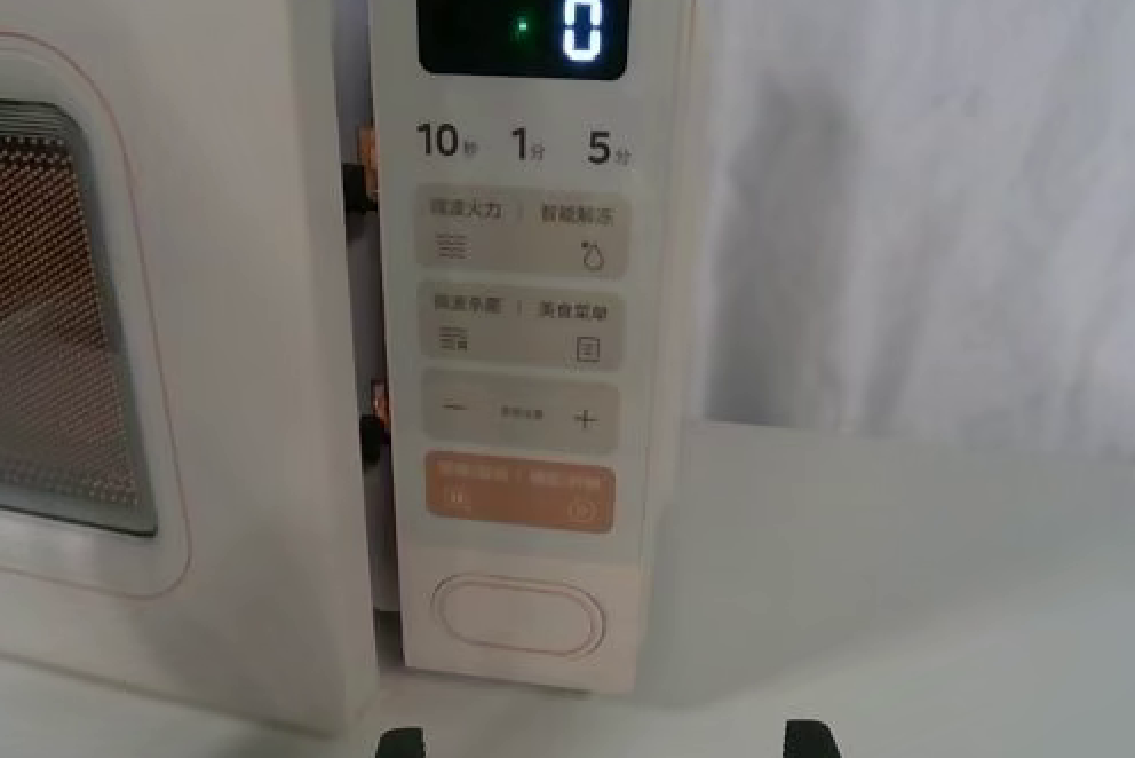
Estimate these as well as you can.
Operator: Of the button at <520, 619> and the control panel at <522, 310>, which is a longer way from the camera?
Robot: the button
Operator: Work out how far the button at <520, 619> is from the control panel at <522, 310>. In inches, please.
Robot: approx. 4.1 inches
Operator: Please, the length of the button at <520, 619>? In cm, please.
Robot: approx. 5.7 centimetres
